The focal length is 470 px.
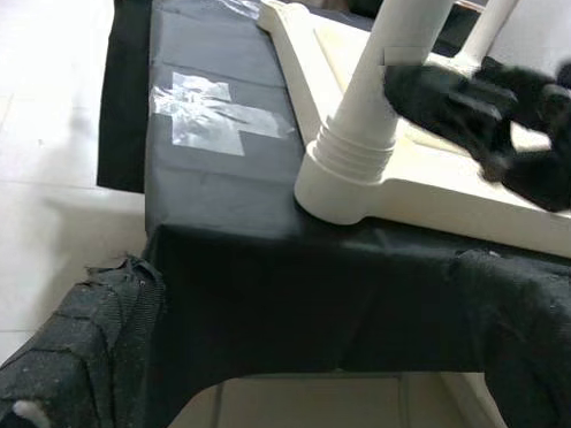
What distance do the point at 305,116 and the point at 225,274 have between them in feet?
0.650

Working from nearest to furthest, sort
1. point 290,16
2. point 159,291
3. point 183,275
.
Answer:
point 159,291, point 183,275, point 290,16

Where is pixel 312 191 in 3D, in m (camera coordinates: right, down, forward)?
(0.018, -0.015, 0.312)

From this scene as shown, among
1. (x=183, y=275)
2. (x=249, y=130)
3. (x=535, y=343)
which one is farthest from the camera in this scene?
(x=249, y=130)

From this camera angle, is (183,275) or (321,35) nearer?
(183,275)

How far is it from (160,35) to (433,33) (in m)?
0.356

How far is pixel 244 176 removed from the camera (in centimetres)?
32.9

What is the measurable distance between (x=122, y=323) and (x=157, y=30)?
1.734 ft

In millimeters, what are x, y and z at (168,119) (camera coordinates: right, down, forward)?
(-92, -74, 366)

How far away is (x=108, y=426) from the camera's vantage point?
73mm

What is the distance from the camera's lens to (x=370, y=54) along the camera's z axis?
0.276 meters

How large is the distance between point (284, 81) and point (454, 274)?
445 millimetres

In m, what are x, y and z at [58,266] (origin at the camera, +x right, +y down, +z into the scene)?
(-0.544, 0.125, 1.100)

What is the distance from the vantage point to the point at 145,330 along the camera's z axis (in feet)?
0.293

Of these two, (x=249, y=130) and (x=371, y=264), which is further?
(x=249, y=130)

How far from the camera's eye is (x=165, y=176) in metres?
0.300

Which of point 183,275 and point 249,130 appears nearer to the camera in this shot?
point 183,275

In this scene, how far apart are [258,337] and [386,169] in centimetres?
14.6

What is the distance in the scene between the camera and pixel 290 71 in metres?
0.507

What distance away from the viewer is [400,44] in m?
0.262

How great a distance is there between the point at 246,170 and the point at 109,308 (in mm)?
265

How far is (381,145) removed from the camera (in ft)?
0.965

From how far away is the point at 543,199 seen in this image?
204 mm
